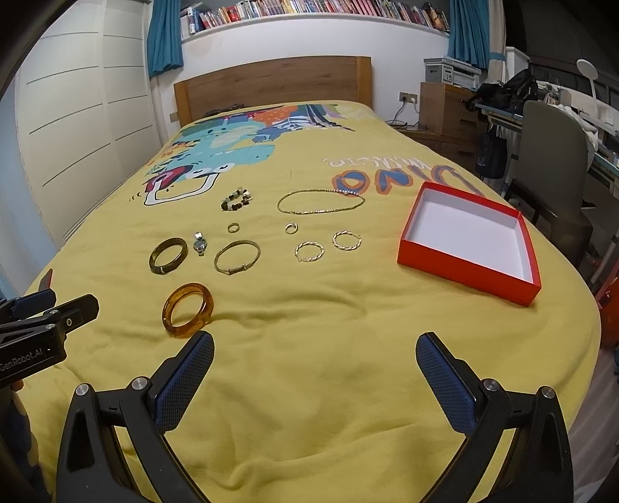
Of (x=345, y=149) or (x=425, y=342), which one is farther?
(x=345, y=149)

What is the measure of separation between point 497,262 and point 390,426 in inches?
11.15

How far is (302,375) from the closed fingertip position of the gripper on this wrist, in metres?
0.09

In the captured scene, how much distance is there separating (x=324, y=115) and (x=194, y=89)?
1149 mm

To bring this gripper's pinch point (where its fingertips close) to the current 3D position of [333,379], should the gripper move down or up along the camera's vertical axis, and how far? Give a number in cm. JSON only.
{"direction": "down", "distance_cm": 6.1}

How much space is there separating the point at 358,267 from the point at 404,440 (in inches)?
8.10

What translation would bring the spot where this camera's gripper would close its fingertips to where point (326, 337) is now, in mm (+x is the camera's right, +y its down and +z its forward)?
(9, 34, 92)

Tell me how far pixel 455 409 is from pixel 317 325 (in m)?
0.18

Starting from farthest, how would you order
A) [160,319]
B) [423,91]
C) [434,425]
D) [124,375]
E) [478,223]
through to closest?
[423,91]
[478,223]
[160,319]
[124,375]
[434,425]

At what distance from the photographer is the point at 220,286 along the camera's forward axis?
284 millimetres

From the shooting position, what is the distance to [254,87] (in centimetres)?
140.1

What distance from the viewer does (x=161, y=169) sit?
760mm

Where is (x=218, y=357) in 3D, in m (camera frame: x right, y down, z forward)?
(-0.095, 0.092, 0.209)

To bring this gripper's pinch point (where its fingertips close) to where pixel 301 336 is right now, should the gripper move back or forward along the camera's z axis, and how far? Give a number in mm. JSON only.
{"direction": "forward", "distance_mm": 95}

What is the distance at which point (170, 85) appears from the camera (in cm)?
129.8

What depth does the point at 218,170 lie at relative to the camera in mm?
601

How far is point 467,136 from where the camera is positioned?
4.525 ft

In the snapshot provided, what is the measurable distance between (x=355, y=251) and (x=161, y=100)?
7.314ft

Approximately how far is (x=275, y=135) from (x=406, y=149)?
569 millimetres

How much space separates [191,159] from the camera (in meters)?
0.79

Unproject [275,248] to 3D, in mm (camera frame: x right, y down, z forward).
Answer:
(-56, -22, 330)

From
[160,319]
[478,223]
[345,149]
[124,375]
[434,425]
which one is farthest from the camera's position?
[345,149]

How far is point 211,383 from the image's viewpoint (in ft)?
0.61

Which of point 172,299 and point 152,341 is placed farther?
point 172,299

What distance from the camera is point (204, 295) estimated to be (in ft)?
0.88

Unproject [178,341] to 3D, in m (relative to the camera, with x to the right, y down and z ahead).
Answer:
(-0.156, 0.089, 0.229)
